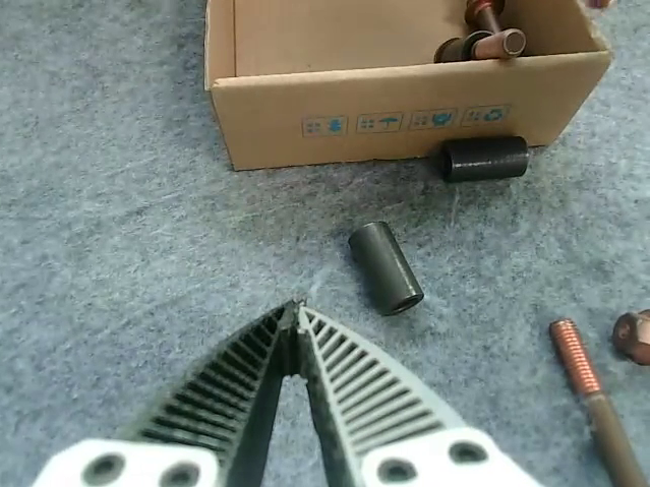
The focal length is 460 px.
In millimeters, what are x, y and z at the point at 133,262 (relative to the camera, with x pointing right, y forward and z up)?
(-80, 192, -8)

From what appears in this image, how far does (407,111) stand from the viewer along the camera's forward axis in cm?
18.3

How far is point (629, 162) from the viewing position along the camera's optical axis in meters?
0.209

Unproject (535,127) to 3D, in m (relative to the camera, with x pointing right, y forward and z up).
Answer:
(0.092, 0.201, 0.050)

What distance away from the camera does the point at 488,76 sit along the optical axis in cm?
17.1

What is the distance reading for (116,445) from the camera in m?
0.075

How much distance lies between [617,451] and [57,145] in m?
0.262

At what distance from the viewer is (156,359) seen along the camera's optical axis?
174 millimetres

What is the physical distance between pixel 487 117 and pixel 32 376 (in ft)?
0.676

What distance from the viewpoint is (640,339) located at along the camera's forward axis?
0.525 ft

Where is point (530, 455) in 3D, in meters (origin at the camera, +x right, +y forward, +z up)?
(0.069, 0.156, -0.072)

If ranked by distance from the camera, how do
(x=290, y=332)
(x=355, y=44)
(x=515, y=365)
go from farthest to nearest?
(x=355, y=44)
(x=515, y=365)
(x=290, y=332)

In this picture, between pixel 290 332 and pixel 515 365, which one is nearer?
pixel 290 332

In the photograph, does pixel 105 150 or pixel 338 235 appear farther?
pixel 105 150

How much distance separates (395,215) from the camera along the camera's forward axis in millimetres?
200

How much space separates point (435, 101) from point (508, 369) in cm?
10.5

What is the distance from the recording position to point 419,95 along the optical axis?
0.577ft

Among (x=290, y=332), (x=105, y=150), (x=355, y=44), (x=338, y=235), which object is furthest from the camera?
(x=355, y=44)

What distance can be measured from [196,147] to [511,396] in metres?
0.171

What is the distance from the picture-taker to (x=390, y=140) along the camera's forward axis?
7.82 inches

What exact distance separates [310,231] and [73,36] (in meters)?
0.185

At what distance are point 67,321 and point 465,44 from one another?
0.652 feet

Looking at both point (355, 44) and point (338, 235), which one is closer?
point (338, 235)
